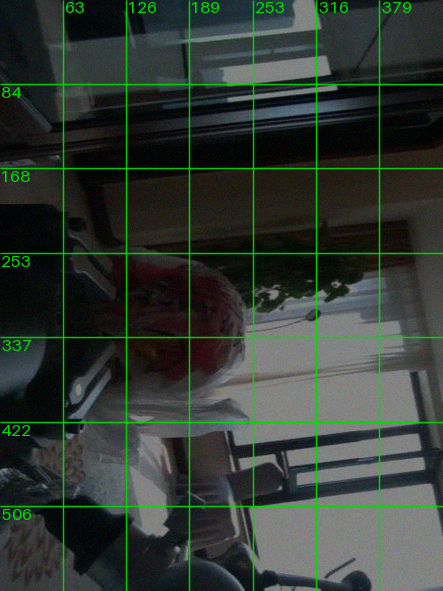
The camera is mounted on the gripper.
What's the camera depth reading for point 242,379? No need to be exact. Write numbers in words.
three hundred thirty centimetres
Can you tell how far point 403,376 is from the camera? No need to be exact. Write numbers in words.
three hundred fifty-six centimetres
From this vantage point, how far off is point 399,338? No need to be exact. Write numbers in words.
three hundred forty-one centimetres
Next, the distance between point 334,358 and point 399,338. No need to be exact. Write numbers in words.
sixty-one centimetres
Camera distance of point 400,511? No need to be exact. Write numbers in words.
three hundred sixty-two centimetres
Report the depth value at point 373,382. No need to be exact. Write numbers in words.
three hundred fifty-six centimetres
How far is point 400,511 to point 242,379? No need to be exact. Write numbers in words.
two hundred twenty-seven centimetres
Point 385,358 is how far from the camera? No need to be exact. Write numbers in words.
three hundred forty centimetres
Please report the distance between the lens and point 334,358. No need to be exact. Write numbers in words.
three hundred thirty-eight centimetres
